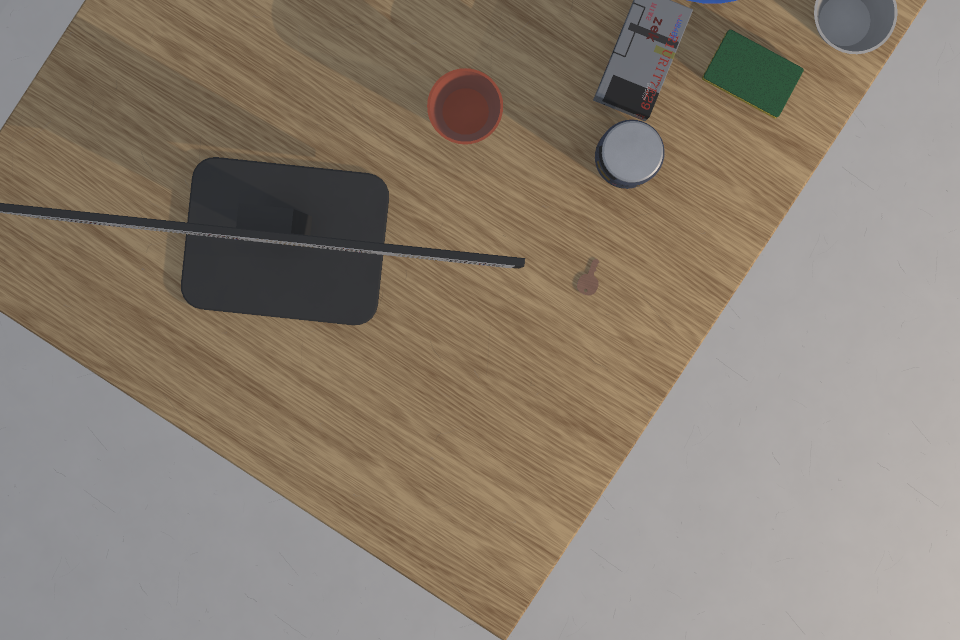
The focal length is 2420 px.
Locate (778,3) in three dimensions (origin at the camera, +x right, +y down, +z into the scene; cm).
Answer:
(33.2, -35.2, 268.8)

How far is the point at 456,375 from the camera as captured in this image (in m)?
2.69

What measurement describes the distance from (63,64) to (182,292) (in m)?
0.29

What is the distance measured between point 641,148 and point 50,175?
0.66 meters

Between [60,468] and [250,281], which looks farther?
[60,468]

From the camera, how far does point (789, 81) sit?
2.67 metres

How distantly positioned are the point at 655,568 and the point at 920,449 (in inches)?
16.39

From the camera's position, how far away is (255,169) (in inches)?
105.55

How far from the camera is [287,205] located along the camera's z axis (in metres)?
2.68

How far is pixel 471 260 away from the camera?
7.424ft

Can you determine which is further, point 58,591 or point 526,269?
point 58,591

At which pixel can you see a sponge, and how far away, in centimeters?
(752, 74), 266.4 centimeters

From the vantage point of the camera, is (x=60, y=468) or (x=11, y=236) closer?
(x=11, y=236)

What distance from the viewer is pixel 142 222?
2262 millimetres

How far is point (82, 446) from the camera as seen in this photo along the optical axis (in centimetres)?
346.6

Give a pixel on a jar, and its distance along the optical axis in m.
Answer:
(629, 154), 2.573 m

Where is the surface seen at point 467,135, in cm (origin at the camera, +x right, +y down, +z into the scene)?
(-1.4, -20.4, 267.6)

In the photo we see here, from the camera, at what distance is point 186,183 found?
8.829ft

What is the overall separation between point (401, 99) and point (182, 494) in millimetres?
982
